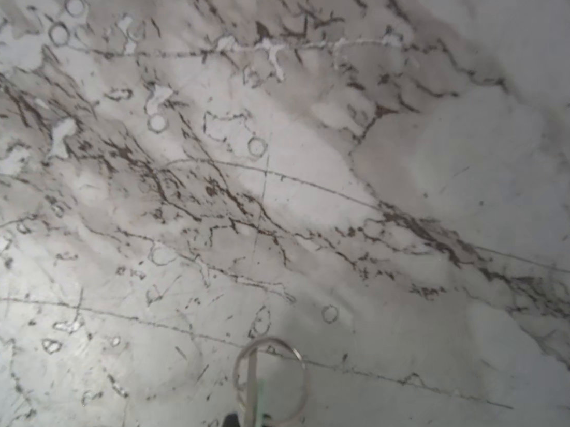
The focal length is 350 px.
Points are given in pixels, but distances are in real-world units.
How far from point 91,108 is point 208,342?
0.072 metres

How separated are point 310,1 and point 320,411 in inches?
4.63

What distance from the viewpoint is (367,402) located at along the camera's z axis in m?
0.115

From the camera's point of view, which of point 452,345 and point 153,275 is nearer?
point 153,275

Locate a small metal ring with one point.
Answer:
[305, 390]

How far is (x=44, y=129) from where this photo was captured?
3.59 inches

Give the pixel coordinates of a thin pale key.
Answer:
(252, 386)

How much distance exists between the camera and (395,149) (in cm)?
11.2

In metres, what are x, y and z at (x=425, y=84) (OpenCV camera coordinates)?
(0.042, -0.036, 0.113)

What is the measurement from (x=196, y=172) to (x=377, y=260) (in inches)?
2.43

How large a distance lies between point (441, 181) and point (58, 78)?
0.116m

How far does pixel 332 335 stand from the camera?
0.111 m

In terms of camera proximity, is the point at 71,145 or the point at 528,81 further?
the point at 528,81

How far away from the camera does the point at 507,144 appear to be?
0.392 ft

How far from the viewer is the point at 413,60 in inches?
4.39

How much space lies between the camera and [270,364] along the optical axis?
4.21 inches

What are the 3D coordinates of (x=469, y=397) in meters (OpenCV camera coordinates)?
(0.063, 0.060, 0.122)

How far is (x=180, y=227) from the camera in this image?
0.327 ft
